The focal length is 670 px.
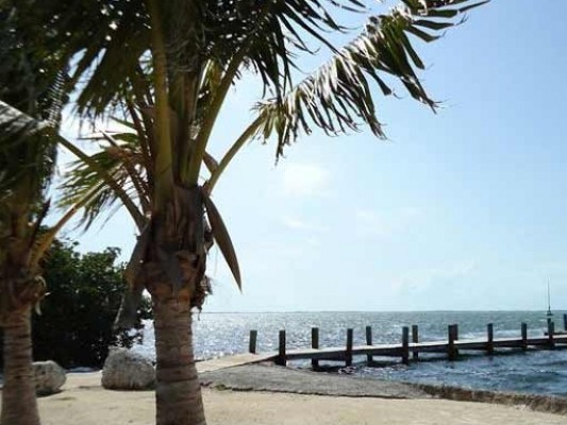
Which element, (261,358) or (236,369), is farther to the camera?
(261,358)

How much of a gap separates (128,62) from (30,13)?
802mm

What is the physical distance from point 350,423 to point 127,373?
585 cm

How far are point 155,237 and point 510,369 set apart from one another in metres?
27.1

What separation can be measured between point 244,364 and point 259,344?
154 ft

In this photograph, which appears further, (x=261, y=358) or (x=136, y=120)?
(x=261, y=358)

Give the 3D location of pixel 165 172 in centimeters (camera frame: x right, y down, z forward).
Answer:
(-97, -33, 551)

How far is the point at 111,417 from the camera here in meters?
10.4

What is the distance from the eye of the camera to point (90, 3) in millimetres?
4835

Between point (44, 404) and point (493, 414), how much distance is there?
25.4 ft

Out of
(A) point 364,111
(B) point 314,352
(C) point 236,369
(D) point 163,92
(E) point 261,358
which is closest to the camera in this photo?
(D) point 163,92

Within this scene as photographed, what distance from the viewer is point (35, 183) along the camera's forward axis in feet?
16.2

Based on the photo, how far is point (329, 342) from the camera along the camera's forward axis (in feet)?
203

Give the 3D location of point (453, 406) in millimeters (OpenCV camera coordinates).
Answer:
(2996, 3417, 11735)

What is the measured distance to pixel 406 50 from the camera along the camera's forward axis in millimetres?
6376

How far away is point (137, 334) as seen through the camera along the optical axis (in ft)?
81.3

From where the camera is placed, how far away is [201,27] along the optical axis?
5130 mm

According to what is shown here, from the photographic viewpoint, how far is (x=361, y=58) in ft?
21.2

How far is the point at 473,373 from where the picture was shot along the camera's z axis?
91.6ft

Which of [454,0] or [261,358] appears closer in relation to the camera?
[454,0]

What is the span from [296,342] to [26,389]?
6204 centimetres

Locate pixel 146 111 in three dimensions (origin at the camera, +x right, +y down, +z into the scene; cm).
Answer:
(-117, -87, 570)

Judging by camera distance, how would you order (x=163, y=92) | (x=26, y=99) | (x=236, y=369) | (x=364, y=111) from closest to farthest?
(x=26, y=99) < (x=163, y=92) < (x=364, y=111) < (x=236, y=369)
